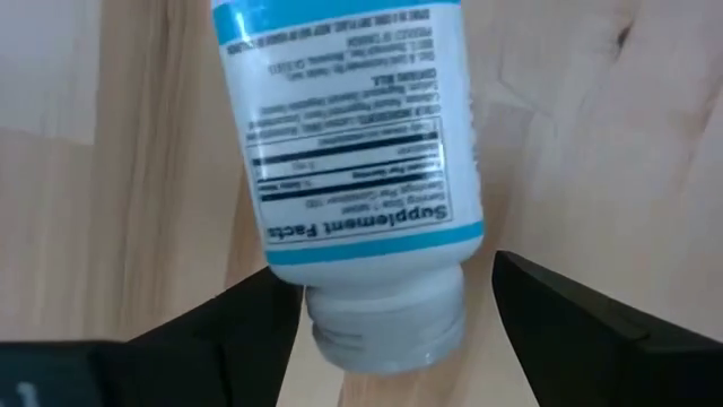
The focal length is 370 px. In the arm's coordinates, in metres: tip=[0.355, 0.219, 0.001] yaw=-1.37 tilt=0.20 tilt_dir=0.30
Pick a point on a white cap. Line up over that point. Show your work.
White cap: at (390, 327)
Spot straight below the gripper: (401, 268)
Offset right in the image ~ -0.005 m
Offset up in the image ~ -0.001 m
Image right, in the arm's axes = (cos(yaw), sin(yaw)) = (cos(-1.37), sin(-1.37)) = (0.199, -0.980)
Image up, in the arm's axes = (-sin(yaw), cos(yaw)) = (0.980, 0.199)
Move = offset right * image right + offset up * image up = -0.005 * (0.199, -0.980) + (-0.001) * (0.980, 0.199) = (-0.002, 0.005) m
Goal = tip + move = (0.355, 0.219) + (-0.002, 0.005) = (0.353, 0.224) m
Distance to move = sqrt((-0.002)**2 + 0.005**2) = 0.005 m
Lined up to begin with (within 0.02 m)? 0.005 < 0.02, so yes
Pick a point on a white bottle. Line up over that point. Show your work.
White bottle: at (347, 79)
Spot straight below the gripper: (401, 268)
Offset right in the image ~ -0.014 m
Offset up in the image ~ 0.048 m
Image right, in the arm's axes = (cos(yaw), sin(yaw)) = (cos(-1.37), sin(-1.37)) = (0.199, -0.980)
Image up, in the arm's axes = (-sin(yaw), cos(yaw)) = (0.980, 0.199)
Move = offset right * image right + offset up * image up = -0.014 * (0.199, -0.980) + 0.048 * (0.980, 0.199) = (0.044, 0.023) m
Goal = tip + move = (0.355, 0.219) + (0.044, 0.023) = (0.399, 0.242) m
Distance to move = sqrt(0.044**2 + 0.023**2) = 0.050 m
Lined up to begin with (within 0.02 m)? 0.050 >= 0.02, so no
